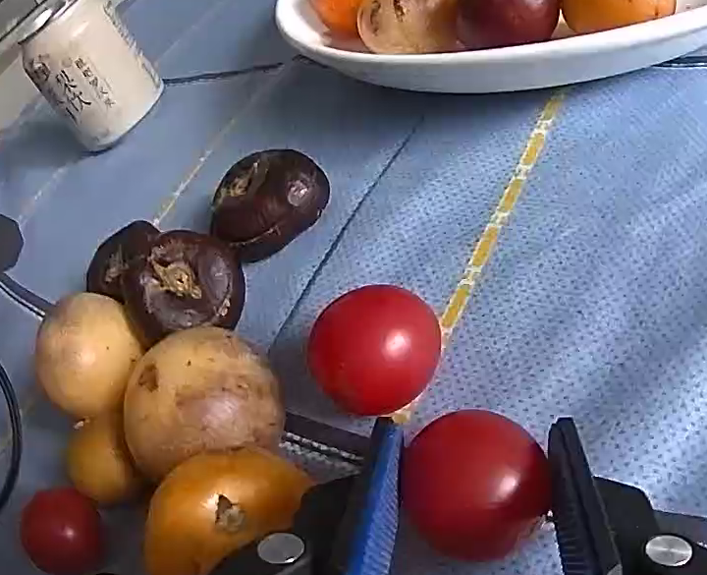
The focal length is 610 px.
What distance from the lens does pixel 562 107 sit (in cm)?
19.3

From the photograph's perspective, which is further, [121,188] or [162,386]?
[121,188]

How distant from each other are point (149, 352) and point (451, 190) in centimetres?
10.5

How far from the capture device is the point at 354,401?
14.1cm

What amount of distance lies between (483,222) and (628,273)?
48 mm

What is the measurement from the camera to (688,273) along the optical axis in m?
0.139

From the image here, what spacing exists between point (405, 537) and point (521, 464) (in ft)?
0.128

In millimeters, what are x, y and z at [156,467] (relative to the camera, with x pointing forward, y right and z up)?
(144, -51, -45)

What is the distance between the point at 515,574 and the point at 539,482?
1.01 inches

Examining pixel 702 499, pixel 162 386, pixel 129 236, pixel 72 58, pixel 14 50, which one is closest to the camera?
pixel 702 499

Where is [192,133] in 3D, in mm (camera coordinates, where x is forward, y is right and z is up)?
(303, -86, 79)

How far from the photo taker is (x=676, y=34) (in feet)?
0.487

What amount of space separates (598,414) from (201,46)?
363 mm

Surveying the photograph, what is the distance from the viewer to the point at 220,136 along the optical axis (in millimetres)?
287

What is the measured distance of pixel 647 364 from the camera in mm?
130

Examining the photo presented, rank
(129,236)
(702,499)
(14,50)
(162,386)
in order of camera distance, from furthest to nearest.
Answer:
(14,50), (129,236), (162,386), (702,499)

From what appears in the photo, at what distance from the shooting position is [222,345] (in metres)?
0.155

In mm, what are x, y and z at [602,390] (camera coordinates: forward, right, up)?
(132, 58, -25)

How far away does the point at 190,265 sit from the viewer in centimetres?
18.9

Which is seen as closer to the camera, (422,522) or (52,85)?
(422,522)

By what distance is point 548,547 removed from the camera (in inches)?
4.54

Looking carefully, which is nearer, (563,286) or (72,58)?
(563,286)

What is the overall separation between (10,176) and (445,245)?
0.386 metres
